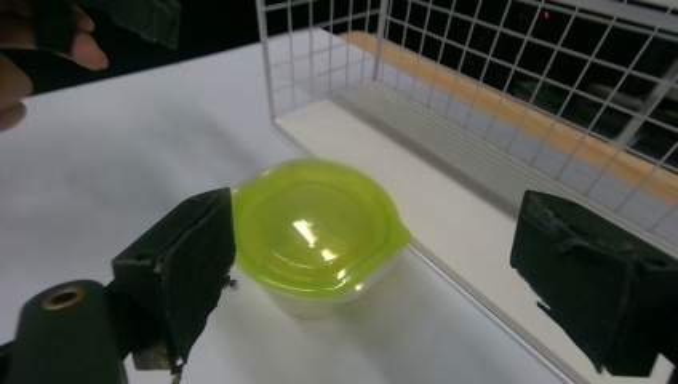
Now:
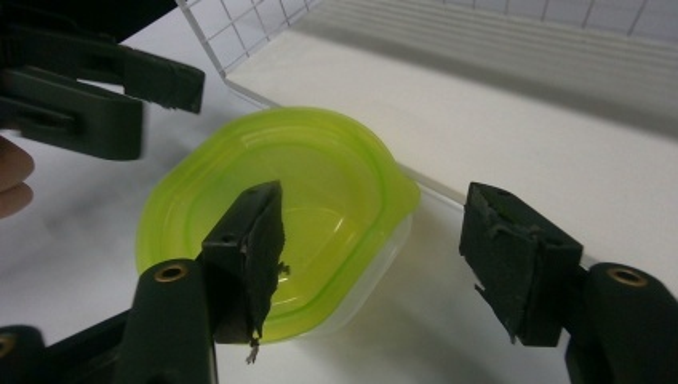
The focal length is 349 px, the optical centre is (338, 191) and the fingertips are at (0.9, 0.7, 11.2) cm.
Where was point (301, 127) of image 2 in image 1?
[341, 178]
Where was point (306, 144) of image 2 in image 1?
[341, 190]
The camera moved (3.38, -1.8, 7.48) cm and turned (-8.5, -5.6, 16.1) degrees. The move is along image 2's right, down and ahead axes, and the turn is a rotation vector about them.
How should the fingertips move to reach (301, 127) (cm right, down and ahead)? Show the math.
Match in image 1: (341, 178)
Lens distortion: small
Without the rotation = (341, 178) rotated by (8.5, 5.6, -16.1) degrees = (364, 121)
Shift in x = 364 − 301 = 63 px
Pixels from centre = 364 − 338 = 26 px
Depth = (focal length × move right − pixels from centre × move ahead) ÷ shift = (349 × 3.38 − 26 × 7.48) ÷ 63 = (1179.62 − 194.48) ÷ 63 = 985.14 ÷ 63 = 15.6 cm
Right of the camera = (x − centre x) × depth ÷ focal length = (301 − 338) × 15.6 ÷ 349 = -1.7 cm
Down from the camera = (y − centre y) × depth ÷ focal length = (127 − 191) × 15.6 ÷ 349 = -2.9 cm
Offset = (right, down, depth) − fingertips = (-1.7, -2.9, 15.6) − (0.9, 0.7, 11.2) = (-2.6, -3.6, 4.4) cm
Would the fingertips close on that exact spot? no
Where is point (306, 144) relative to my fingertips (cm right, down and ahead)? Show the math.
Match in image 1: (341, 190)
Lens distortion: small
Without the rotation = (341, 190) rotated by (8.5, 5.6, -16.1) degrees = (367, 133)
Shift in x = 367 − 306 = 61 px
Pixels from centre = 367 − 338 = 29 px
Depth = (focal length × move right − pixels from centre × move ahead) ÷ shift = (349 × 3.38 − 29 × 7.48) ÷ 61 = (1179.62 − 216.92) ÷ 61 = 962.7 ÷ 61 = 15.8 cm
Right of the camera = (x − centre x) × depth ÷ focal length = (306 − 338) × 15.8 ÷ 349 = -1.4 cm
Down from the camera = (y − centre y) × depth ÷ focal length = (144 − 191) × 15.8 ÷ 349 = -2.1 cm
Offset = (right, down, depth) − fingertips = (-1.4, -2.1, 15.8) − (0.9, 0.7, 11.2) = (-2.3, -2.8, 4.6) cm
Would the fingertips close on that exact spot? no
